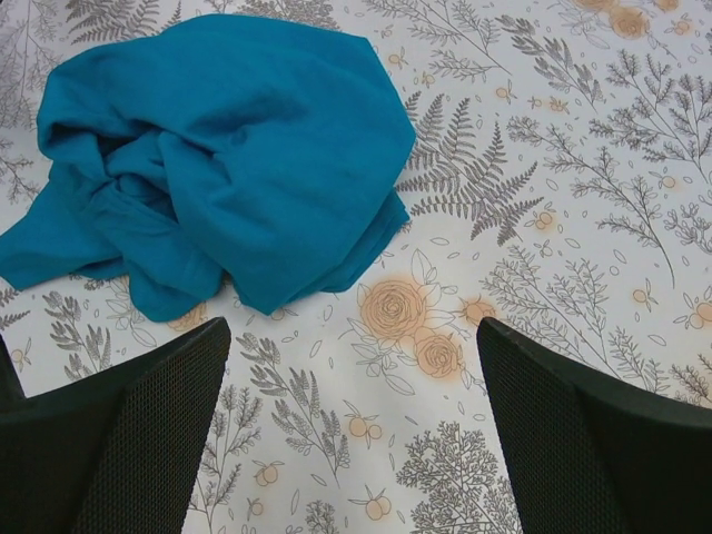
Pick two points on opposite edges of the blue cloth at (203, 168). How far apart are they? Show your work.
Physical span ≈ 18.6 cm
Edge pixels: (44, 153), (392, 187)
Apparent span = √((392 - 44)² + (187 - 153)²) = 350 px
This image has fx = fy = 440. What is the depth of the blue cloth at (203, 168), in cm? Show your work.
Distance from the camera = focal length · physical span / apparent span = 440 · 18.6 / 350 = 23.4 cm
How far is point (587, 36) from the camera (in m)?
0.34
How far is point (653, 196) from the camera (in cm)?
30.4
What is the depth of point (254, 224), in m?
0.23
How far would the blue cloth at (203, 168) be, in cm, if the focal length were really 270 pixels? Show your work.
Distance from the camera = focal length · physical span / apparent span = 270 · 18.6 / 350 = 14.3 cm
